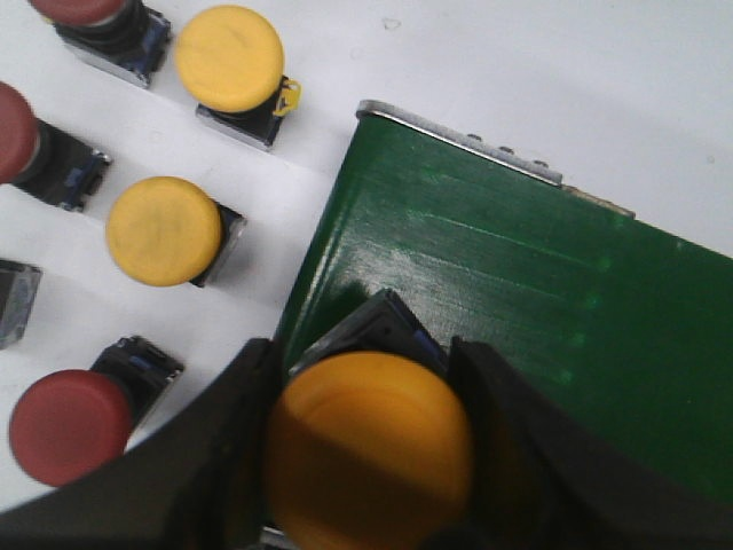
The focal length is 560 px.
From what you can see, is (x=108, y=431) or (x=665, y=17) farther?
(x=665, y=17)

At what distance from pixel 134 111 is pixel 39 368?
12.5cm

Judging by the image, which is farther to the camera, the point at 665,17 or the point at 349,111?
the point at 665,17

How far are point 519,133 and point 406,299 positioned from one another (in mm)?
128

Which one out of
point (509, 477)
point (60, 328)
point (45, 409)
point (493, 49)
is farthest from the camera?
point (493, 49)

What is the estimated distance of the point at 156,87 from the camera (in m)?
0.269

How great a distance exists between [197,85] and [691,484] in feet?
0.774

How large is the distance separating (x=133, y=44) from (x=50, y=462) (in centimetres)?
16.4

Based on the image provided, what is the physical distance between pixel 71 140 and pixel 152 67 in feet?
0.179

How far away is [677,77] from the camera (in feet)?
0.977

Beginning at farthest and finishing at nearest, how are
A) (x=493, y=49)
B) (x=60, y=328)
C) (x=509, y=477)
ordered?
(x=493, y=49) > (x=60, y=328) > (x=509, y=477)

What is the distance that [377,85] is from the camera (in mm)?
281

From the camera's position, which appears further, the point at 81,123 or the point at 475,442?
the point at 81,123

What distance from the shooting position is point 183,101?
0.270 metres

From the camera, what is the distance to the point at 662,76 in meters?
0.297

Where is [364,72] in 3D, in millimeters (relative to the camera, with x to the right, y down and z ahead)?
(-1, -88, 280)

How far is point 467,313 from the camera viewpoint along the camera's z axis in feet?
0.689

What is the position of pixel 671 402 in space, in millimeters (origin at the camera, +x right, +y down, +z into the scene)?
(116, 59, 217)

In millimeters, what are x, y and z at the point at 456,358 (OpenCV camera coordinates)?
(19, 24, 122)

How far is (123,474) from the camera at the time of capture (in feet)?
0.229

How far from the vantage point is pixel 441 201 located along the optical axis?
0.210 metres

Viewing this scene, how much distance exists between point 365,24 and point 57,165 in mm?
156

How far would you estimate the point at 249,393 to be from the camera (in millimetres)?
96
